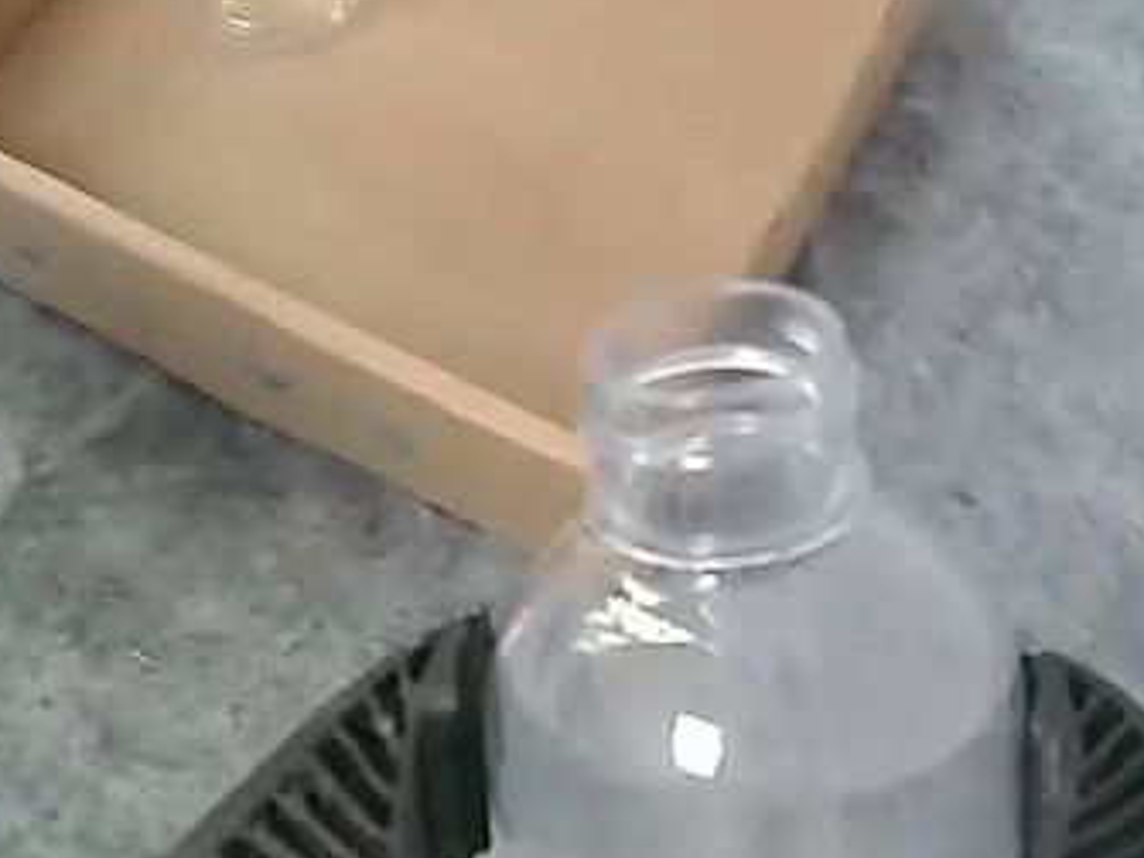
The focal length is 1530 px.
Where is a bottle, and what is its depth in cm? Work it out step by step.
Pixel: (756, 712)
Edge pixels: (493, 777), (1019, 767)
Size in pixels = √((1019 - 493)² + (777 - 767)²) = 526 px
True size ≈ 4.4 cm
Distance = focal length · true size / size in pixels = 1530 · 4.4 / 526 = 12.8 cm
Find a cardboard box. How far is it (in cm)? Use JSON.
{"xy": [612, 76], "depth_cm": 31.4}
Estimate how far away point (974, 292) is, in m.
0.30
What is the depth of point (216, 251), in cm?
28.9
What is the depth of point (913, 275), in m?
0.30
